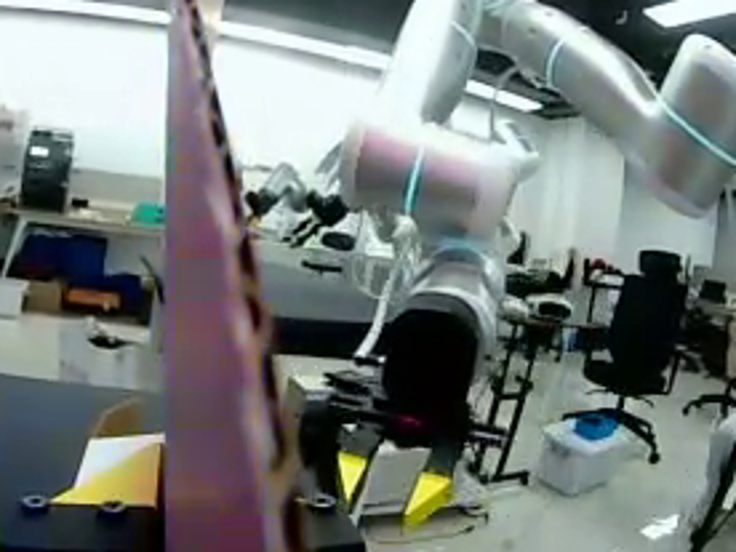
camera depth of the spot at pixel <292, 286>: 1.80 metres
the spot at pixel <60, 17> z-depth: 3.92 metres
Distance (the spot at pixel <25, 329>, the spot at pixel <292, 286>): 2.39 metres
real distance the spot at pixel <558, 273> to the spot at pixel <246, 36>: 3.70 metres
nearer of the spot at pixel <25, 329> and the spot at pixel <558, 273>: The spot at pixel <25, 329>
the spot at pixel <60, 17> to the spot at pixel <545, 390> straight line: 5.00 metres
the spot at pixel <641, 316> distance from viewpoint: 3.17 metres
